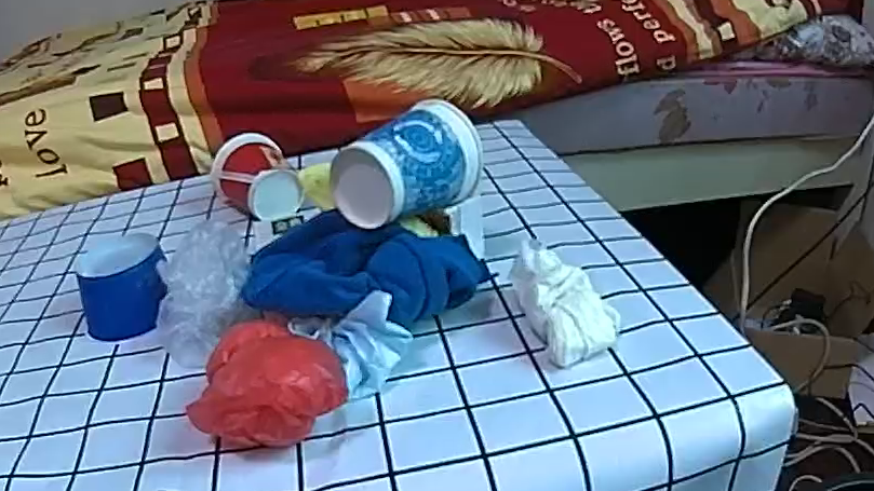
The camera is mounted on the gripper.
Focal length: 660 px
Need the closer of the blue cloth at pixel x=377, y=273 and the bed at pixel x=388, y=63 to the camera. the blue cloth
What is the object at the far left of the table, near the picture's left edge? It is a blue cup.
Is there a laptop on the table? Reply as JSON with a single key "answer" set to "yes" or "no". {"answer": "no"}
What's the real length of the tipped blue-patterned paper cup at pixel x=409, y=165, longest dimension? about 10.5 centimeters
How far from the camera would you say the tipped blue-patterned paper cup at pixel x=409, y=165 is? about 38.3 centimeters
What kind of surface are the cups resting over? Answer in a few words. A table with a checked cover
